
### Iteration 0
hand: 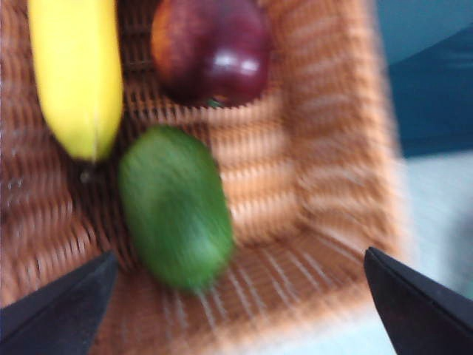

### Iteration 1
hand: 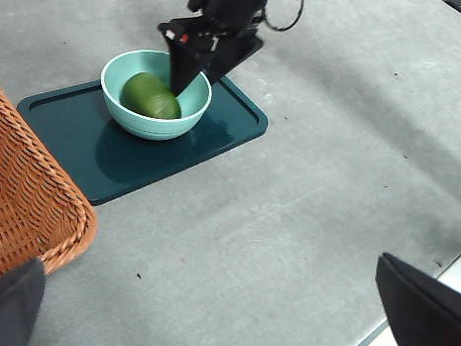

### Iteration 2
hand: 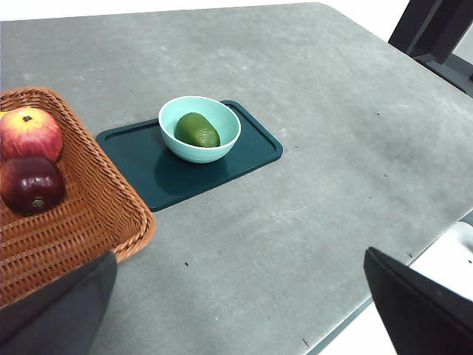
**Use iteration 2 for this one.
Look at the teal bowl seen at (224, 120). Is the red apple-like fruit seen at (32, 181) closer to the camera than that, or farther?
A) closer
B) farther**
A)

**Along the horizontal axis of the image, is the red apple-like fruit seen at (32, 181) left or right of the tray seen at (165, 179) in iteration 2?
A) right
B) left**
B)

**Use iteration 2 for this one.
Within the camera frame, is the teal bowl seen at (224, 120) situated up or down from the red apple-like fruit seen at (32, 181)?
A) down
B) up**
B)

